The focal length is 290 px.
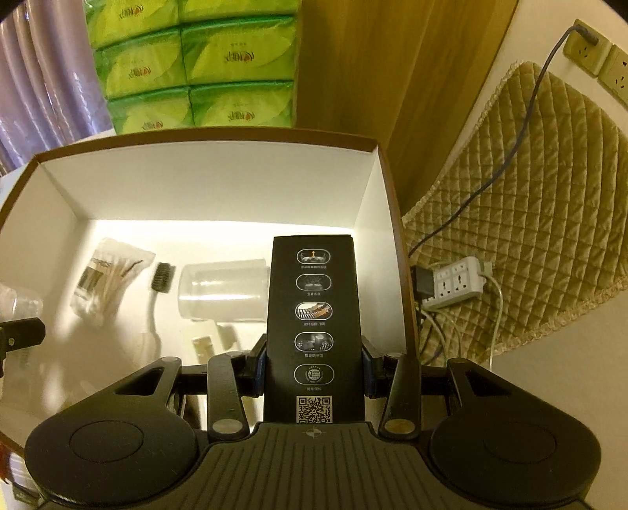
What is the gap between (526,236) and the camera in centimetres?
42.8

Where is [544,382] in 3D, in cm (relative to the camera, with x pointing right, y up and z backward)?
(52.1, -24.9, -47.3)

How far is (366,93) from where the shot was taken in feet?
1.534

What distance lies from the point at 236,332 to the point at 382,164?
18.0cm

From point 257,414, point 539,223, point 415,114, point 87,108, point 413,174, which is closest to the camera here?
point 257,414

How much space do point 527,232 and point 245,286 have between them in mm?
489

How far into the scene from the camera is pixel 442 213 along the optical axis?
63.5 centimetres

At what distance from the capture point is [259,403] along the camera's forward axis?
0.208m

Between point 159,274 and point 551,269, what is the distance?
56.7 cm

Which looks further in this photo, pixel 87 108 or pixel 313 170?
pixel 87 108

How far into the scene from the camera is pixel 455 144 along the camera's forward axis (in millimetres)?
640

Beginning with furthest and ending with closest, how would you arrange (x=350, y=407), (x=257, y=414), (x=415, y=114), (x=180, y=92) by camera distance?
(x=415, y=114), (x=180, y=92), (x=257, y=414), (x=350, y=407)

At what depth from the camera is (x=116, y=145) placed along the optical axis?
195 mm

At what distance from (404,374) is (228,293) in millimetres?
179

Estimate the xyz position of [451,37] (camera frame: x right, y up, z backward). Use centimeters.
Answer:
(25.9, 43.6, -36.9)

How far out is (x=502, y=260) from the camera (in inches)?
19.25

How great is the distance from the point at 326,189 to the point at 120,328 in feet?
0.761

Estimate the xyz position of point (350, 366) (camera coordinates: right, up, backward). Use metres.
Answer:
(0.015, -0.037, -0.111)

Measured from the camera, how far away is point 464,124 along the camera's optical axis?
586mm

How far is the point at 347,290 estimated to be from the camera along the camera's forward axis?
0.128 m

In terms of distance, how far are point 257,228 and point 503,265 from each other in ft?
1.549

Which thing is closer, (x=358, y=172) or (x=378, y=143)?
(x=378, y=143)

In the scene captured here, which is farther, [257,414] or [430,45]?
[430,45]
